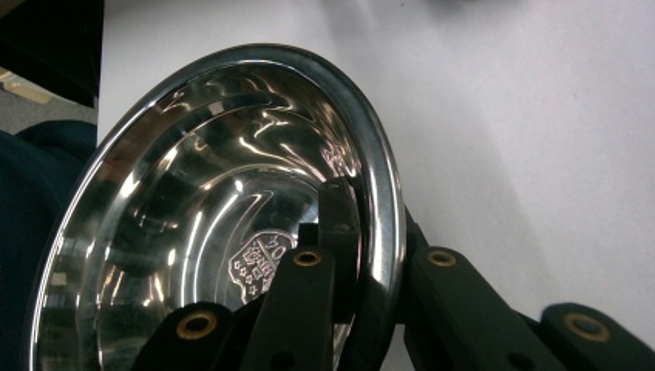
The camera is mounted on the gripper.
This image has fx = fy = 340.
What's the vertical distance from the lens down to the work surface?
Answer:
12.5 centimetres
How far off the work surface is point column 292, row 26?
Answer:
0.0 centimetres
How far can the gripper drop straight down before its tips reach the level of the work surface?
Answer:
2.1 centimetres
